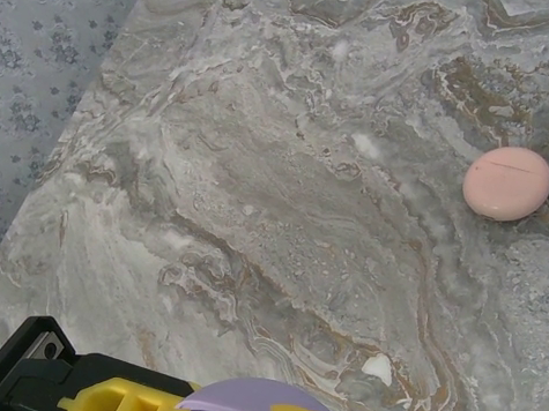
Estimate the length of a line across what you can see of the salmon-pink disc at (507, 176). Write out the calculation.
Actual size ~ 4.9 cm
Edges: (507, 147), (507, 221)
Size in the image = 221 - 147 = 74 px
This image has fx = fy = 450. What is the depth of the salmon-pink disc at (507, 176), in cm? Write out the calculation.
Distance = focal length * actual size / size in the image = 450 * 4.9 / 74 = 29.8 cm
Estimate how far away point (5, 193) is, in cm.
65.5
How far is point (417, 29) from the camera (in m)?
0.379
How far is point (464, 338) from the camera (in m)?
0.286
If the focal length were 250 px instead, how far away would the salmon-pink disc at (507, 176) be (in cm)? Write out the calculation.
Distance = focal length * actual size / size in the image = 250 * 4.9 / 74 = 16.6 cm
